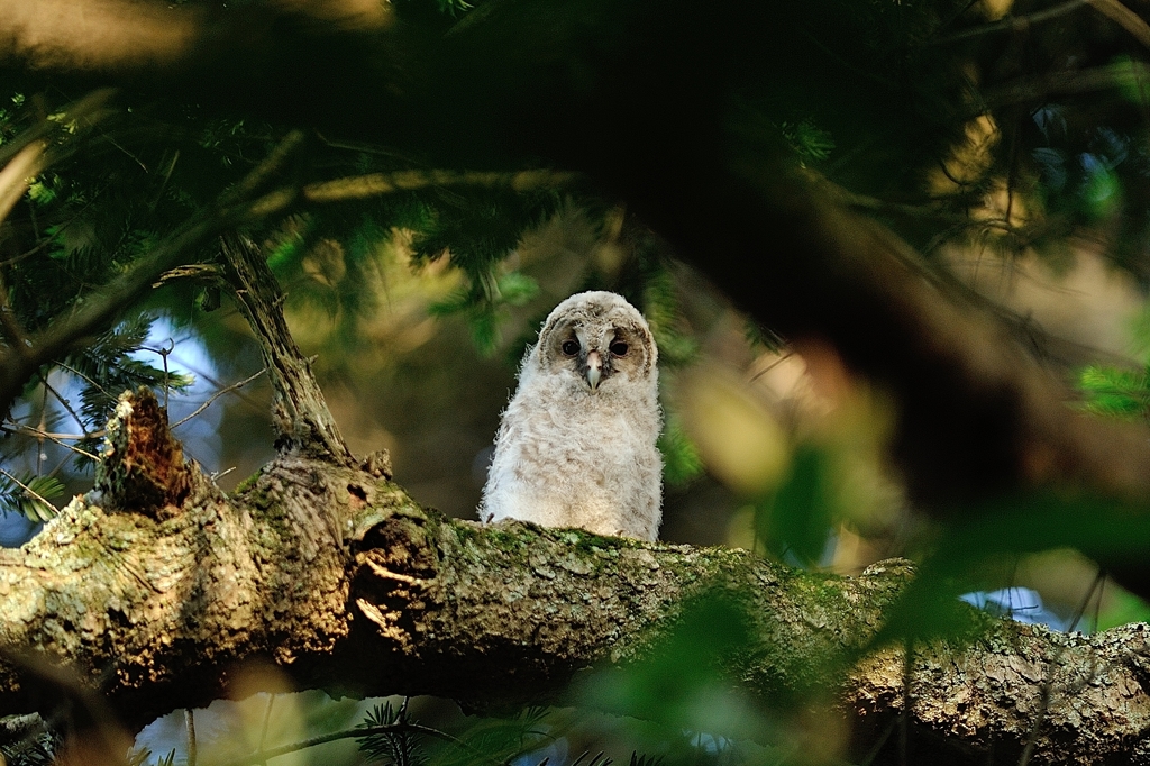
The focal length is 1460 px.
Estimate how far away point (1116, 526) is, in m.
0.567
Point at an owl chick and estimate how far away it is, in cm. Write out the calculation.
Location: (583, 425)
Opposite edges: (567, 526), (607, 293)
Span in the image = sqrt((607 - 567)^2 + (526 - 293)^2) = 236 px
Real span ≈ 25.0 cm
Depth = focal length * real span / span in the image = 1460 * 25.0 / 236 = 154.7 cm
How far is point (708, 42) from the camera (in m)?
0.688
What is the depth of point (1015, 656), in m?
1.058
